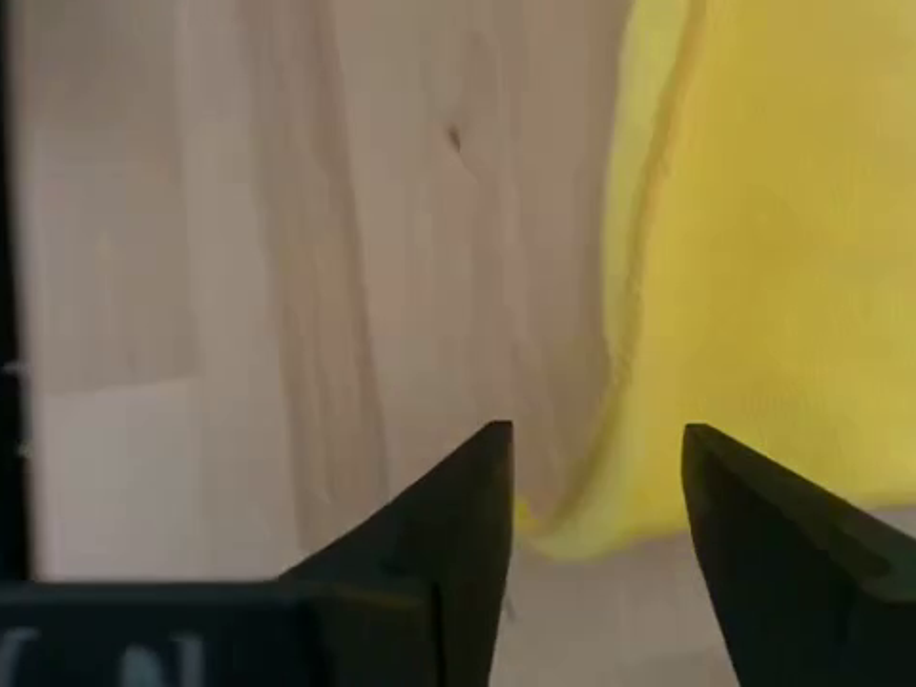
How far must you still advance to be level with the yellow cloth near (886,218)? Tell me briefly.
68 mm forward.
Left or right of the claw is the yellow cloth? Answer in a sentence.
I'd say right.
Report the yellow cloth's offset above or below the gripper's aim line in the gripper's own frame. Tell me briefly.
Looks like 30 mm up.
